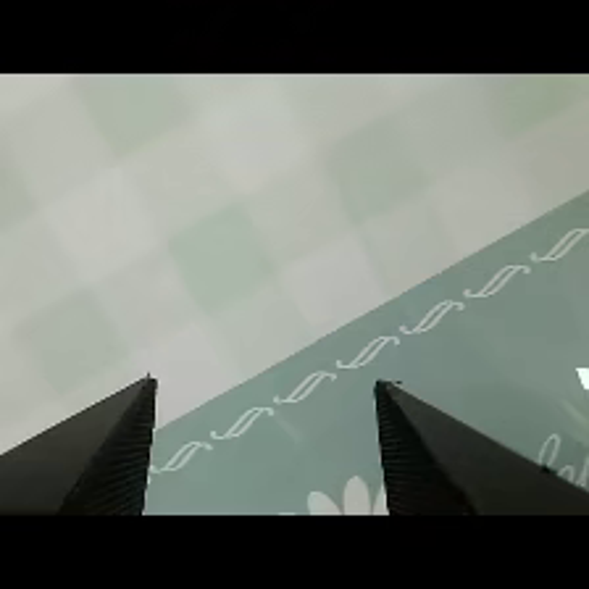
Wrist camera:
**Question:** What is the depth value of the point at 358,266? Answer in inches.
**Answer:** 11.7 inches.

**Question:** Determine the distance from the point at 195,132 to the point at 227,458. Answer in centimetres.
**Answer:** 15.8 centimetres.

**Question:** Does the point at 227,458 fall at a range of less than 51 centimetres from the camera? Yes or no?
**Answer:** Yes.

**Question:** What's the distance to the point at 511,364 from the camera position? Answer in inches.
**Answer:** 12.5 inches.

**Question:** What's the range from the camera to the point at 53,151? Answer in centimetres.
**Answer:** 27.3 centimetres.

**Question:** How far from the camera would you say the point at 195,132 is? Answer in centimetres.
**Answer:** 27.6 centimetres.

